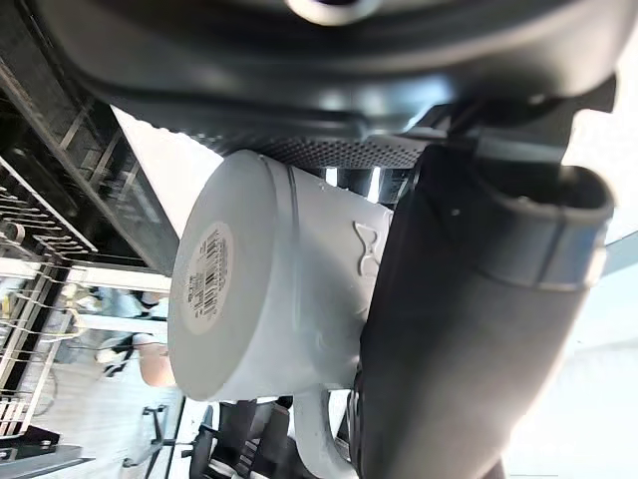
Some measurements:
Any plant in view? Nope.
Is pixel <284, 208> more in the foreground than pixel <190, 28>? Nope.
